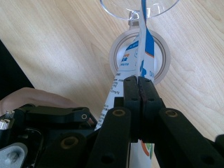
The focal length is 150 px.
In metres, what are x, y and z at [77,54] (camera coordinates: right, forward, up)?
(-0.064, 0.294, 0.056)

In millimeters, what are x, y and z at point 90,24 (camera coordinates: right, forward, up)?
(-40, 290, 112)

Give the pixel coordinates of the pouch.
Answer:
(143, 52)

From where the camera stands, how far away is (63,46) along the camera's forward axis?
0.296 m

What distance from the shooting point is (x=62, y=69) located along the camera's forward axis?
0.977 ft

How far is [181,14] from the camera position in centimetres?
27.3

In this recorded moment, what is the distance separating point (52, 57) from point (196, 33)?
0.276 meters

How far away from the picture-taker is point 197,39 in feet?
0.892

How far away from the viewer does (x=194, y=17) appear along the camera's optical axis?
27.1 centimetres

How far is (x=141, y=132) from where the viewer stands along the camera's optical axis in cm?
8.4

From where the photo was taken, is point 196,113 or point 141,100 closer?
point 141,100

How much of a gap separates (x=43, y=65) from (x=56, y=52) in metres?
0.034

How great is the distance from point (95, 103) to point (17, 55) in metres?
0.177

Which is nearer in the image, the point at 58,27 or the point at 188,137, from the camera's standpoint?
the point at 188,137

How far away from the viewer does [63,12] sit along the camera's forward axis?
29.4 cm

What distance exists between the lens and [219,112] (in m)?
0.272

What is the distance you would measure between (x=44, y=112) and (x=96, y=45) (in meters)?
0.180

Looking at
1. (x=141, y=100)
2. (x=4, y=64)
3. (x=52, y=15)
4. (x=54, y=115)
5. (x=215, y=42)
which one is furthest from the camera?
(x=4, y=64)
